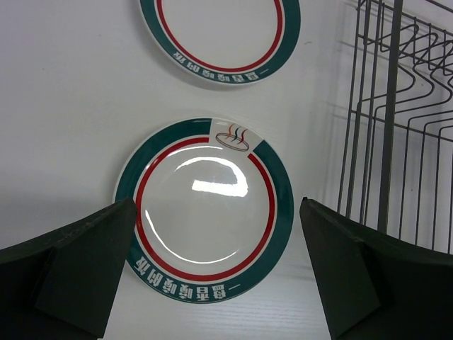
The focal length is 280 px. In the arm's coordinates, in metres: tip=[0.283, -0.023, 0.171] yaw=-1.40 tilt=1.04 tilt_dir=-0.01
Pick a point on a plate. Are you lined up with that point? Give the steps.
Plate: pixel (207, 182)
Spot straight below the gripper: (178, 207)
Gap right in the picture ≈ 0.031 m
Gap up in the picture ≈ 0.028 m
Picture right, in the arm's axes = (cos(yaw), sin(yaw)) = (cos(-1.40), sin(-1.40)) = (0.170, -0.985)
Picture up, in the arm's axes = (-sin(yaw), cos(yaw)) = (0.985, 0.170)
Move = gap right × picture right + gap up × picture up = 0.031 × (0.170, -0.985) + 0.028 × (0.985, 0.170) = (0.033, -0.026) m
New position = tip + move = (0.283, -0.023) + (0.033, -0.026) = (0.316, -0.049) m
Length of the move = √(0.033² + (-0.026)²) = 0.042 m
Lined up (within 0.02 m)? 0.042 ≥ 0.02, so no
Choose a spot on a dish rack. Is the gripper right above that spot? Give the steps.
Dish rack: pixel (397, 177)
Spot straight below the gripper: (178, 207)
Gap right in the picture ≈ 0.315 m
Gap up in the picture ≈ 0.040 m
Picture right, in the arm's axes = (cos(yaw), sin(yaw)) = (cos(-1.40), sin(-1.40)) = (0.170, -0.985)
Picture up, in the arm's axes = (-sin(yaw), cos(yaw)) = (0.985, 0.170)
Move = gap right × picture right + gap up × picture up = 0.315 × (0.170, -0.985) + 0.040 × (0.985, 0.170) = (0.093, -0.303) m
New position = tip + move = (0.283, -0.023) + (0.093, -0.303) = (0.376, -0.326) m
Length of the move = √(0.093² + (-0.303)²) = 0.317 m
Lined up (within 0.02 m)? 0.317 ≥ 0.02, so no
